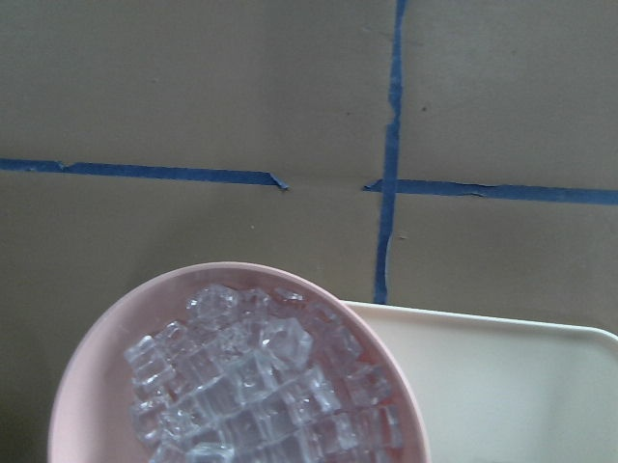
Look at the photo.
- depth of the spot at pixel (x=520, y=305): 30.2cm
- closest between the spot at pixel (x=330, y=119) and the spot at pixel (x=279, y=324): The spot at pixel (x=279, y=324)
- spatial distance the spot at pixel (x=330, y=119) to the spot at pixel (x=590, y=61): 18.5cm
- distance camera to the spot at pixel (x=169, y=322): 28.7cm
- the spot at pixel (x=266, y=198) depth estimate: 34.2cm
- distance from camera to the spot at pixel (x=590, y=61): 30.9cm
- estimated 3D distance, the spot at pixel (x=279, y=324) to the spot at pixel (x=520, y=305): 16.5cm
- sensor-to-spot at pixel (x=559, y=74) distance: 31.2cm
